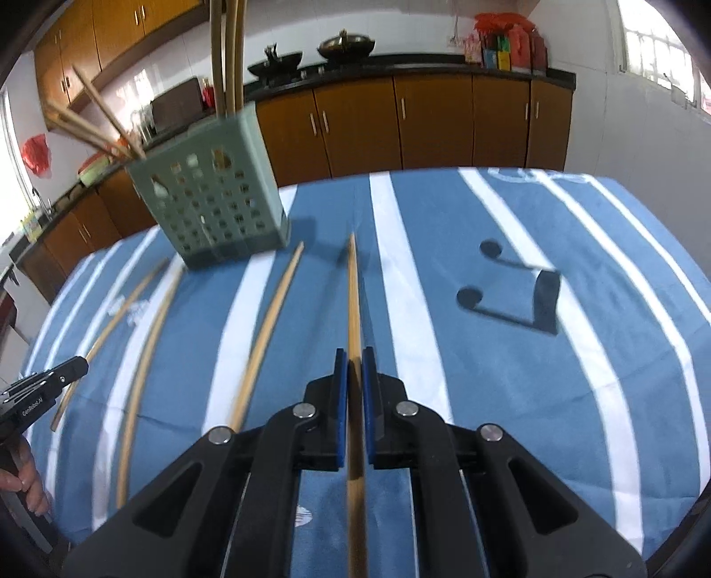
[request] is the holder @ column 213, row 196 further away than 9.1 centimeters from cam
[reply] yes
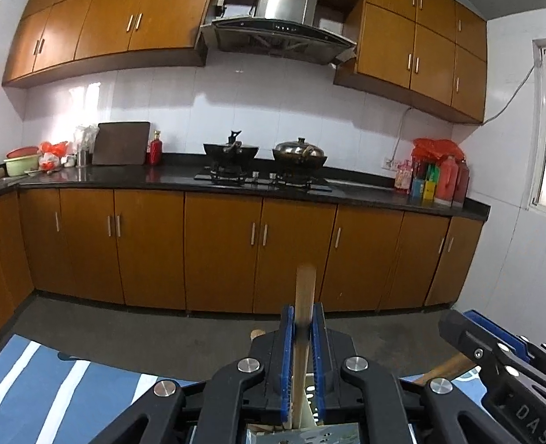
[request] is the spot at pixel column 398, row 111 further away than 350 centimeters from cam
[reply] no
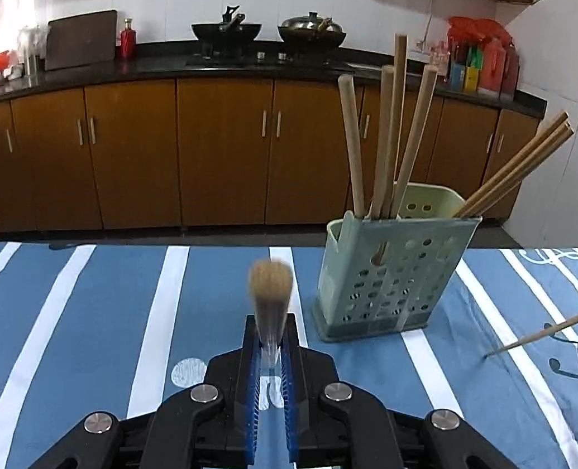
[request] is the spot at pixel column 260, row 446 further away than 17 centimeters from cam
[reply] yes
